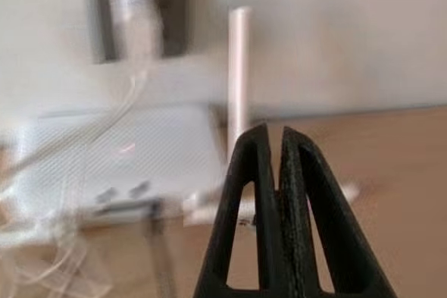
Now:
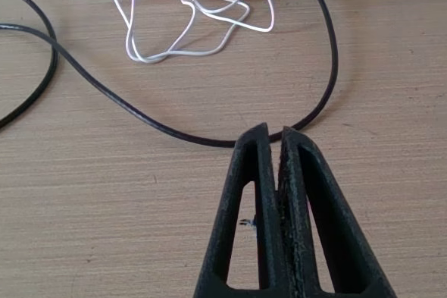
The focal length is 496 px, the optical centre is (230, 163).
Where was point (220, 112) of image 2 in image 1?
out of view
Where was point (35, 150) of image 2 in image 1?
out of view
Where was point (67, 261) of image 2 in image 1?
out of view
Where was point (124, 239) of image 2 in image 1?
out of view
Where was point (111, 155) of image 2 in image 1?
out of view
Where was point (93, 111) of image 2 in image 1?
out of view
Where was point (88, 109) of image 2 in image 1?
out of view
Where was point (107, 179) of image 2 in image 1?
out of view
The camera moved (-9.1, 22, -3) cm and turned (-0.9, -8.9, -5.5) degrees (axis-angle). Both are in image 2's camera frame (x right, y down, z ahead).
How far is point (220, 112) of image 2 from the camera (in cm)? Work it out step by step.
Same point in image 1: out of view, so can't triangulate
Depth ~ 39.9 cm
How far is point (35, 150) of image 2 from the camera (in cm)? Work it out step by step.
Same point in image 1: out of view, so can't triangulate
Depth ~ 38.4 cm
